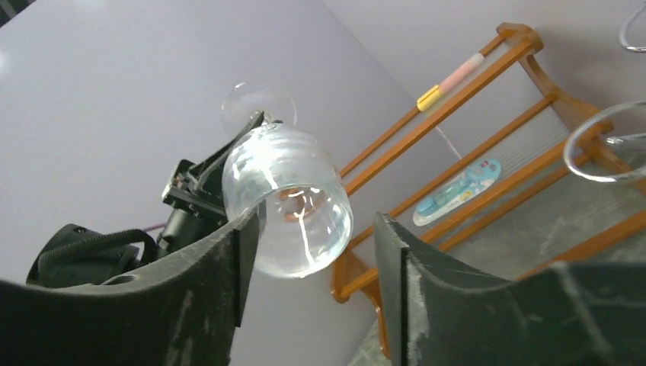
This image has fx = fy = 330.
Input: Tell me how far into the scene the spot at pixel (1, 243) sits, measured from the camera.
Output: approximately 51.1cm
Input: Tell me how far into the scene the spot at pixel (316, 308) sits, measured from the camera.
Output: approximately 70.3cm
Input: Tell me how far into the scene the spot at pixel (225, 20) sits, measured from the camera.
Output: approximately 65.4cm
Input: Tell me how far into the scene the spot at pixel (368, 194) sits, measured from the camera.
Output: approximately 75.9cm
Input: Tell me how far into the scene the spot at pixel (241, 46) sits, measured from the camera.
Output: approximately 66.3cm
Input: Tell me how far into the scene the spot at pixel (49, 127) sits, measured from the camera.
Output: approximately 54.5cm
